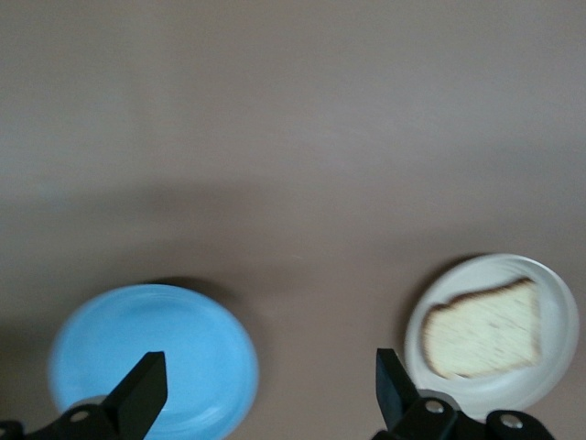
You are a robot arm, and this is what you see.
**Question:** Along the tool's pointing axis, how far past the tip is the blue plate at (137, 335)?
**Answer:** Approximately 0.203 m.

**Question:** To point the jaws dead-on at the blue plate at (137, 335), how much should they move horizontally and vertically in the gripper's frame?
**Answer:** To center the blue plate at (137, 335) on the tool axis, the gripper moves 0.157 m to the left and 0.073 m down.

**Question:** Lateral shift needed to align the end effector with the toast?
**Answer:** Close to 0.229 m to the right.

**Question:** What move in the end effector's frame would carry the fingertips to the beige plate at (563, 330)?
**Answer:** Move the gripper 0.325 m to the right, 0.085 m down and 0.244 m forward.

